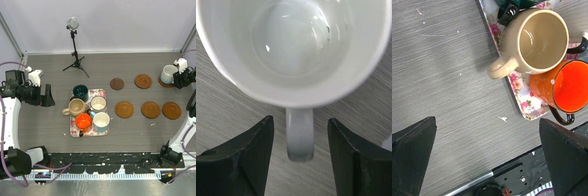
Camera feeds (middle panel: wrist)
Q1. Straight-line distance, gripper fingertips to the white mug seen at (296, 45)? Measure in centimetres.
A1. 6.8 cm

